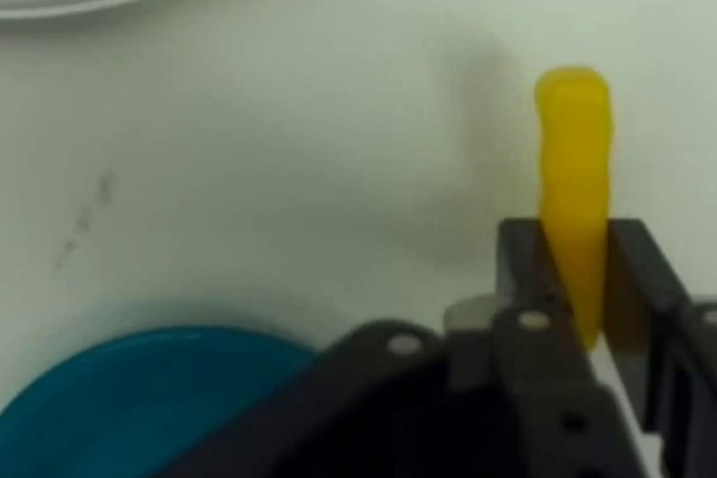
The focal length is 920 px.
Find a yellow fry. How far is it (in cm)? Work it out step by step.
Position in the image: (576, 150)
Edge pixels: (538, 208), (609, 206)
Span in pixels = √((609 − 538)² + (208 − 206)²) = 71 px
True span ≈ 1.2 cm
Distance from the camera = focal length × true span ÷ span in pixels = 920 × 1.2 ÷ 71 = 15.5 cm
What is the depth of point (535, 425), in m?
0.097
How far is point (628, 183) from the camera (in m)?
0.198
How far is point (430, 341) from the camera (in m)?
0.121
